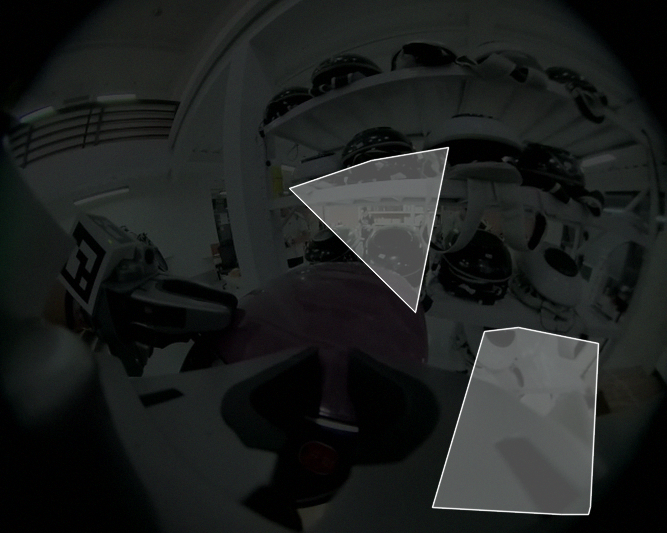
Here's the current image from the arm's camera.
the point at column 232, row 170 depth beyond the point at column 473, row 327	9 centimetres.
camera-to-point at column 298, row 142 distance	84 centimetres.
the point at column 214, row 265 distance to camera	356 centimetres.
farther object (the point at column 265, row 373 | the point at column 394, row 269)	The point at column 394, row 269.
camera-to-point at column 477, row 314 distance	44 centimetres.
